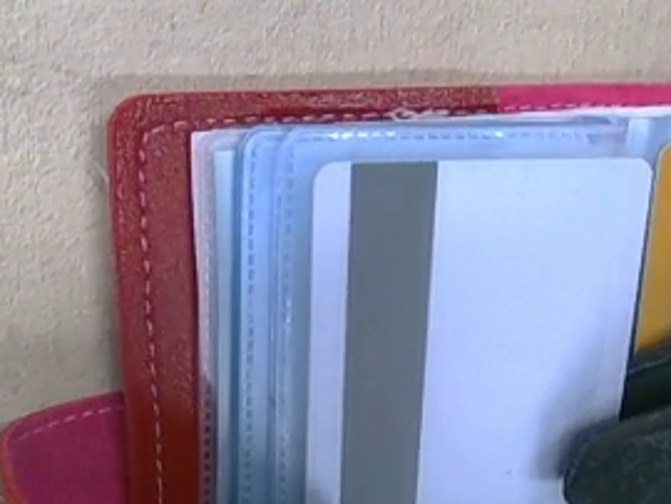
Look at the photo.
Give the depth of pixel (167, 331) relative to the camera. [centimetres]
13.3 centimetres
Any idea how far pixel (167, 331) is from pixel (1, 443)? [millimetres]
27 millimetres
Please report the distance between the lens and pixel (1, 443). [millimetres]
127 millimetres
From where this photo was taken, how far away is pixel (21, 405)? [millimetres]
132 millimetres
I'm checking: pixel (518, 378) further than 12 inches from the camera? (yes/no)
no
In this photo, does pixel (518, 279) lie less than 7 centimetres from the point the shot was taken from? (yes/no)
no
